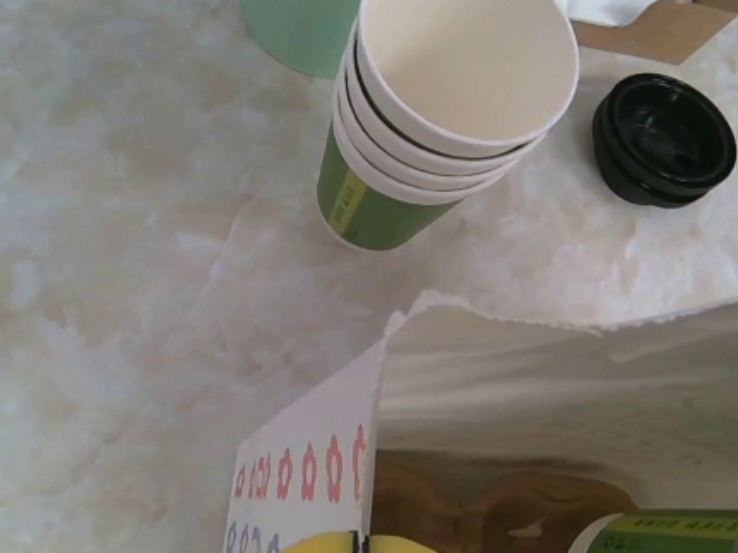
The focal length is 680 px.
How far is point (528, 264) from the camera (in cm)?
41.5
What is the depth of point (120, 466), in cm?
33.3
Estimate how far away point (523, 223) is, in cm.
42.1
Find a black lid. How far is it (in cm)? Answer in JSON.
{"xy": [666, 148], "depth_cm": 43.5}
